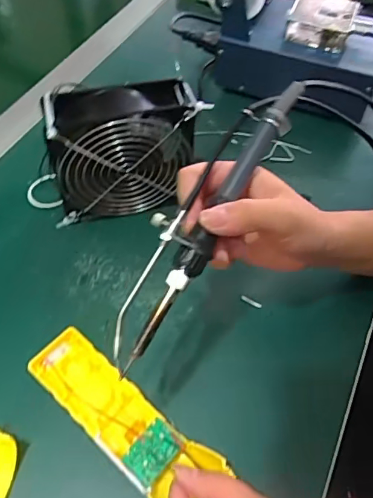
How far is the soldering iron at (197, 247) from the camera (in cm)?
29.5
